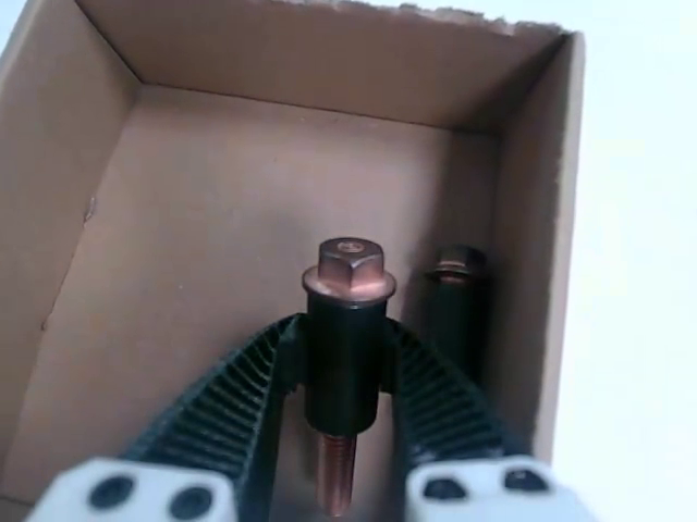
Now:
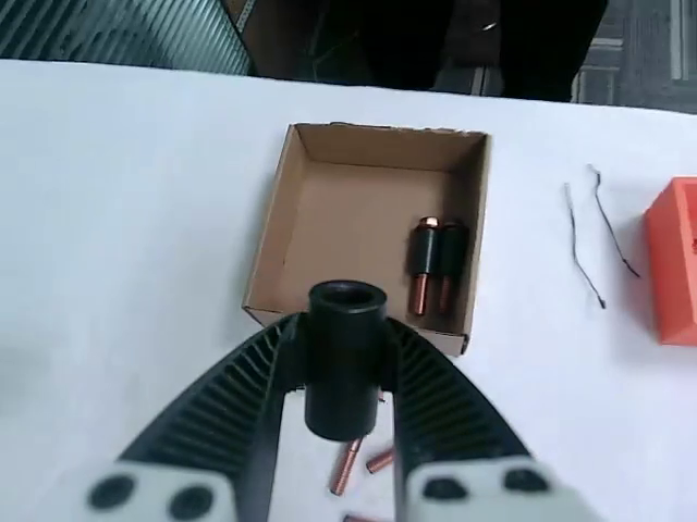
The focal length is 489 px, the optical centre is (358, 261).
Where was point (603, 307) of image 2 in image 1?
out of view
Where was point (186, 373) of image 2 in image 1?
out of view
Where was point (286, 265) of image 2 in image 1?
[48, 339]
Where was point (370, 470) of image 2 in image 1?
out of view
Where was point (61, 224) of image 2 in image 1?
out of view
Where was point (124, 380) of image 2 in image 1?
out of view
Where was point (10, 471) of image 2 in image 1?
out of view
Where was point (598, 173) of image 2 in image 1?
out of view
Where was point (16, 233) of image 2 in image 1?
out of view
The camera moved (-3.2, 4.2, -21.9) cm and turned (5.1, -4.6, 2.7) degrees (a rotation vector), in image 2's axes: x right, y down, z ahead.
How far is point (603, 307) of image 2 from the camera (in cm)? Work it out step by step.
Match in image 1: out of view, so can't triangulate
Estimated depth ≈ 34.1 cm
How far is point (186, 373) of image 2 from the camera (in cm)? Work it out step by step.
Match in image 1: out of view, so can't triangulate
Estimated depth ≈ 36.8 cm
